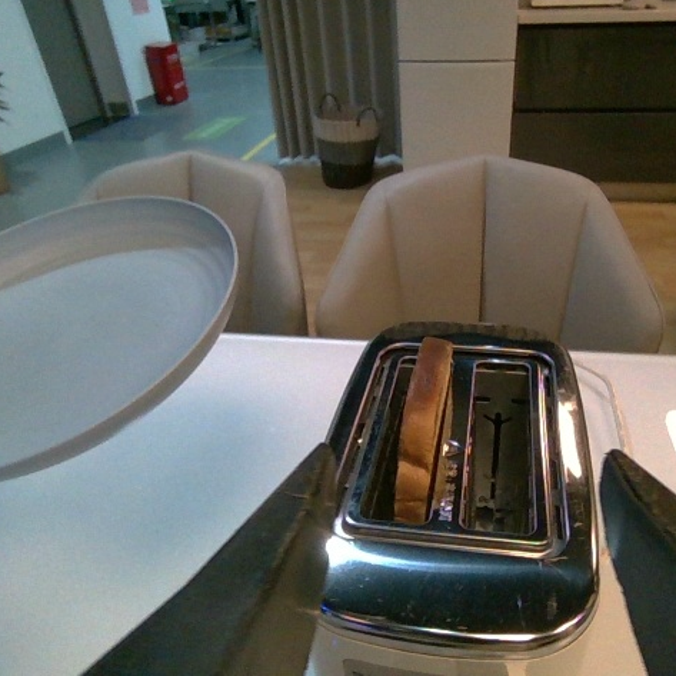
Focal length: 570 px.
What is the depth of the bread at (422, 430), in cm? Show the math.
Actual size ≈ 2.3 cm
Edges: (400, 427), (441, 433)
Size in the image = √((441 - 400)² + (433 - 427)²) = 41 px
Distance = focal length · actual size / size in the image = 570 · 2.3 / 41 = 32.0 cm
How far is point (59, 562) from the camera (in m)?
0.48
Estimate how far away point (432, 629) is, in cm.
24.5
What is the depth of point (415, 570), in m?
0.27
